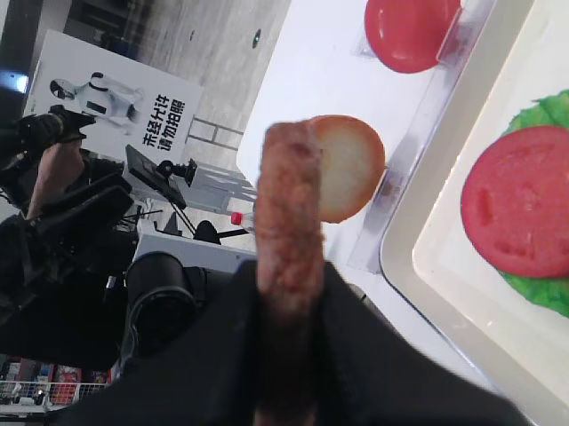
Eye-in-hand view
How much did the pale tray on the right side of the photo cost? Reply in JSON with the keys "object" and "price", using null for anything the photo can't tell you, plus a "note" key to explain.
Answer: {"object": "pale tray", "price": null, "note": "The price can't be told from the photo."}
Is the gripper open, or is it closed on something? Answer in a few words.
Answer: Closed on something
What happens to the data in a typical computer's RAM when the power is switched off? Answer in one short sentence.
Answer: The data in RAM is lost when the power goes off.
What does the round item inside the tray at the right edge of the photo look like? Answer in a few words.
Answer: A tomato slice
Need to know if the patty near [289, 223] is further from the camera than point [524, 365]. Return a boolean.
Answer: false
